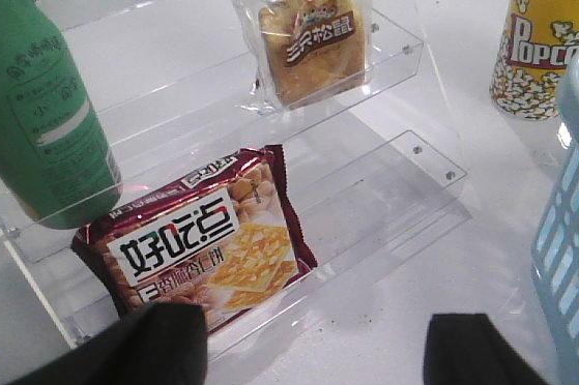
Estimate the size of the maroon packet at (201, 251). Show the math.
Real size: about 13.6 cm
Endpoints: (112, 295), (292, 207)
Size in pixels = sqrt((292 - 112)^2 + (295 - 207)^2) = 200 px
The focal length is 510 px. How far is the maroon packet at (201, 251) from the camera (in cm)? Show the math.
Depth = focal length * real size / size in pixels = 510 * 13.6 / 200 = 34.7 cm
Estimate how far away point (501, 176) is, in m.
0.513
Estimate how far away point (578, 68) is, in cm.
31.0
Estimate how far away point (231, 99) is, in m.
0.586
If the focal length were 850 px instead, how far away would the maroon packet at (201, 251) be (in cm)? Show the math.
Depth = focal length * real size / size in pixels = 850 * 13.6 / 200 = 57.8 cm
